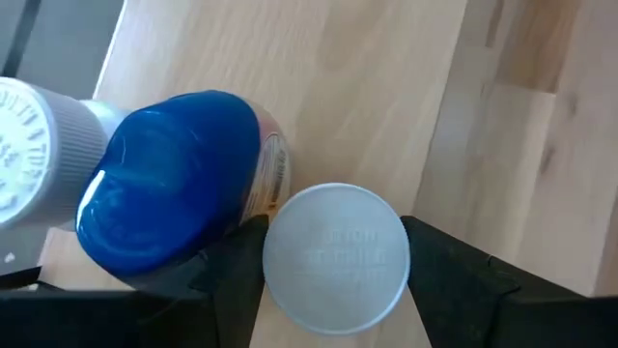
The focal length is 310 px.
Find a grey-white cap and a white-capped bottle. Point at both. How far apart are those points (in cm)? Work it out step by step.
Grey-white cap: pixel (336, 256), depth ≈ 9.1 cm
White-capped bottle: pixel (35, 145), depth ≈ 8.3 cm
Offset across the image ≈ 8.8 cm
Depth offset = 9.1 − 8.3 = 0.8 cm
Distance = √(offset across the image² + depth offset²) = √(8.8² + 0.8²) = 8.8 cm
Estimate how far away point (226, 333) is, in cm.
6.6
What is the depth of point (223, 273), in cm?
6.5
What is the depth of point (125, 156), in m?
0.082
